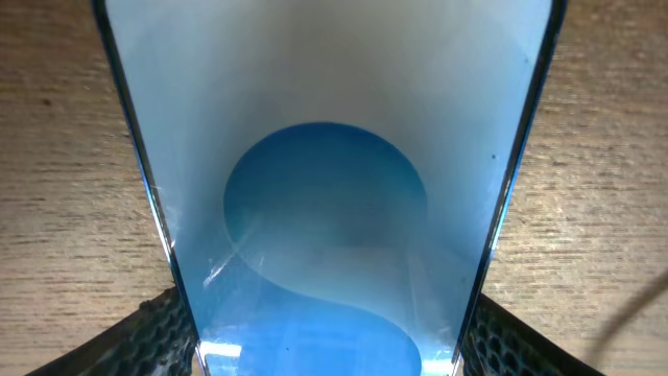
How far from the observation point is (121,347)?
0.215ft

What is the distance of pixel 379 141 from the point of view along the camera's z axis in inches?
2.48

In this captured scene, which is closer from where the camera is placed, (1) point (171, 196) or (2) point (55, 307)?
(1) point (171, 196)

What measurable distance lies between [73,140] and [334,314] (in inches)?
2.85

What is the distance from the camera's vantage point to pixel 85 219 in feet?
0.28

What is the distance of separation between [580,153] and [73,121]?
4.38 inches

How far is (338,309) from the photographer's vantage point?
8.4cm

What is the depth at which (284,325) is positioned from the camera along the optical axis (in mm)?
86

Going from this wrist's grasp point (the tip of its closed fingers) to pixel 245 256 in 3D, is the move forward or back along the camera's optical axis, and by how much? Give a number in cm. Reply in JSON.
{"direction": "back", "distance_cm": 1.9}

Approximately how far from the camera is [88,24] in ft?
0.21

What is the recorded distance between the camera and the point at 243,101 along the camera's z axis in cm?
6.0

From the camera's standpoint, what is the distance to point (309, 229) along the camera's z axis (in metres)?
0.07

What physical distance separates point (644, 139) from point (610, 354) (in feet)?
0.25

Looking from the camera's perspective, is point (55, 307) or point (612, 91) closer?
point (612, 91)

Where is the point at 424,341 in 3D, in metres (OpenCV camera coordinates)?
(0.024, 0.040, 0.089)

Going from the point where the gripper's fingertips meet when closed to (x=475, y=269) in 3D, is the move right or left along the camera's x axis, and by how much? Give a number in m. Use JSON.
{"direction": "right", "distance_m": 0.033}

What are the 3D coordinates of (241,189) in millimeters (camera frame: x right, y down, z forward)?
(-19, 0, 69)

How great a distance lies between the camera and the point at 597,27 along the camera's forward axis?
62 mm

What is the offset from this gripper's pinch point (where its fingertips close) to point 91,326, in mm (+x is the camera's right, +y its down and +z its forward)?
(-75, 9, 9)

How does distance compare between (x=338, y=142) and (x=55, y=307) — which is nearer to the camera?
(x=338, y=142)

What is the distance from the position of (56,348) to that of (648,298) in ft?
0.59

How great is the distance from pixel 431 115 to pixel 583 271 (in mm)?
68

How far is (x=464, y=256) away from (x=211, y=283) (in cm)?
5.9

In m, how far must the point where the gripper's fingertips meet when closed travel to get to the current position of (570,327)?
0.07

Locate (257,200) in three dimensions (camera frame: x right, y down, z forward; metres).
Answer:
(-0.016, 0.002, 0.070)
